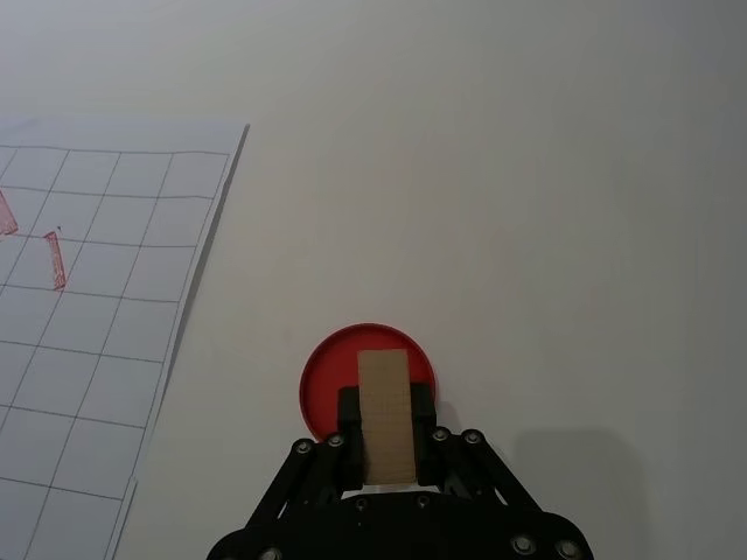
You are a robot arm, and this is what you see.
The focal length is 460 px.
will need to grip the stamp, how wide is it
[cm] Answer: 1.7
What is the true length of the stamp, not its size in pixels (cm)? Answer: 4.6
